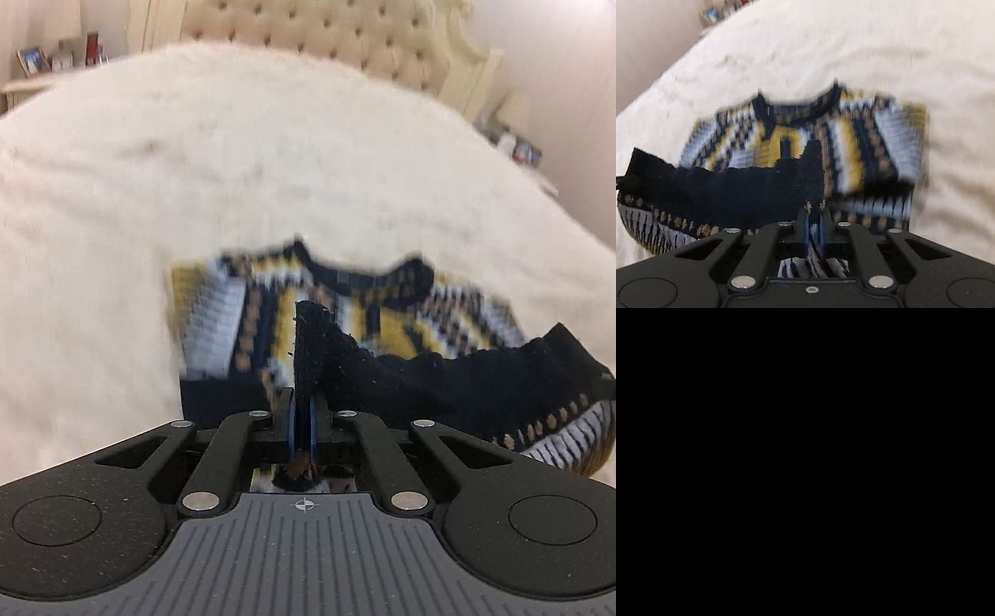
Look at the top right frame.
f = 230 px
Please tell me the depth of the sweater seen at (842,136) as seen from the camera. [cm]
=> 29.8 centimeters
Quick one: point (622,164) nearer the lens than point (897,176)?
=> No
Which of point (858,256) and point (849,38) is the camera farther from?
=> Point (849,38)
